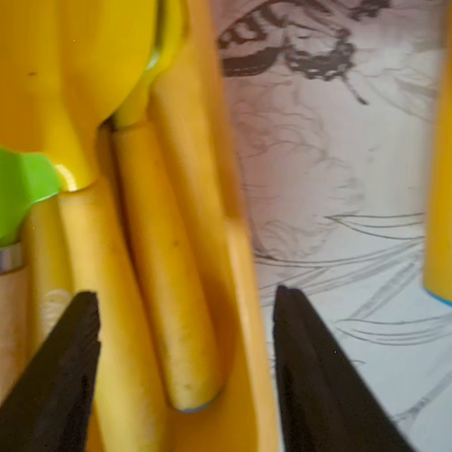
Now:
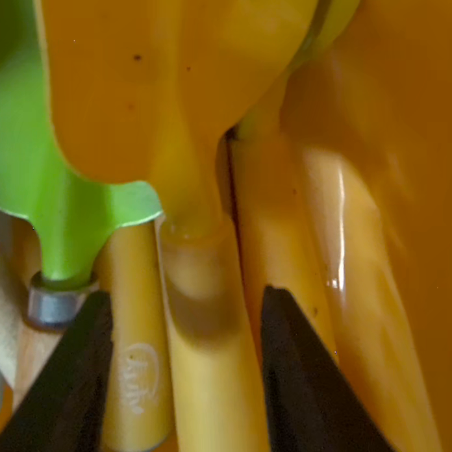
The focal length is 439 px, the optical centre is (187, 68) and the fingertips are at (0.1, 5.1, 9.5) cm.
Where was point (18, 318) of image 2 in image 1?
out of view
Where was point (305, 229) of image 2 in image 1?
[167, 188]
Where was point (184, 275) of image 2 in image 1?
[74, 214]
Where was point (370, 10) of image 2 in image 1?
[192, 33]
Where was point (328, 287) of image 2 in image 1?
[187, 228]
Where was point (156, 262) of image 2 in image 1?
[60, 223]
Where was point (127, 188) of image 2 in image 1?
[37, 167]
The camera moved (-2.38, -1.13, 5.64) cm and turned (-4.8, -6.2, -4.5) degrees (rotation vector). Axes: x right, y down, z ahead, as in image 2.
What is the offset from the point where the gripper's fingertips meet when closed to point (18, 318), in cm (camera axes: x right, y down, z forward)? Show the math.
In image 1: out of view, so can't triangulate
Depth by eye ≈ 12.4 cm
Right of the camera ≈ -4.8 cm
Down from the camera ≈ 6.6 cm
From the fingertips = (right, down, depth) - fingertips = (-4.8, 6.6, 12.4) - (0.1, 5.1, 9.5) = (-4.9, 1.5, 2.9) cm
Between the fingers? no
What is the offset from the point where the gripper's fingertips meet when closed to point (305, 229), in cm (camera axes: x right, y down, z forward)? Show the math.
In image 1: (167, 188)
Lens distortion: small
Without the rotation = (167, 188) rotated by (4.8, 6.2, 4.5) degrees = (207, 149)
Disparity in x = 207 - 305 = -98 px
Pixels from centre = 207 - 187 = 20 px
Depth = (focal length * move right - pixels from centre * move ahead) / disparity = (439 * (-2.38) - 20 * 5.64) / (-98) = (-1044.82 - 112.8) / (-98) = -1157.62 / (-98) = 11.8 cm
Right of the camera ≈ 3.1 cm
Down from the camera ≈ 4.0 cm
From the fingertips = (right, down, depth) - fingertips = (3.1, 4.0, 11.8) - (0.1, 5.1, 9.5) = (3.0, -1.1, 2.3) cm
Between the fingers? no
